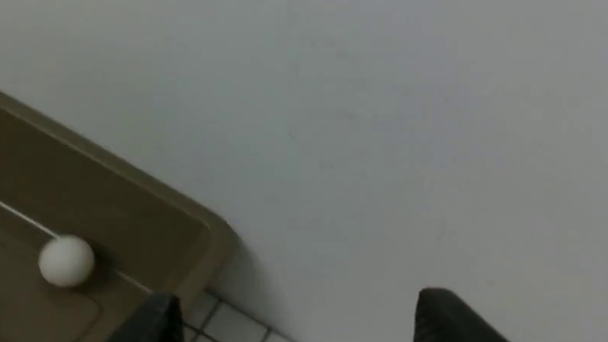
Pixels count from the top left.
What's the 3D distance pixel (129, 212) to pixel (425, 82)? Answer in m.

0.249 m

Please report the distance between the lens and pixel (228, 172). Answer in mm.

477 mm

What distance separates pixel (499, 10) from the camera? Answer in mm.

331 mm

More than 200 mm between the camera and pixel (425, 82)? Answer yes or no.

Yes

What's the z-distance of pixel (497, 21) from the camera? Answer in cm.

33.4 cm

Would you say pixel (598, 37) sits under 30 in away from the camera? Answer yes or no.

Yes

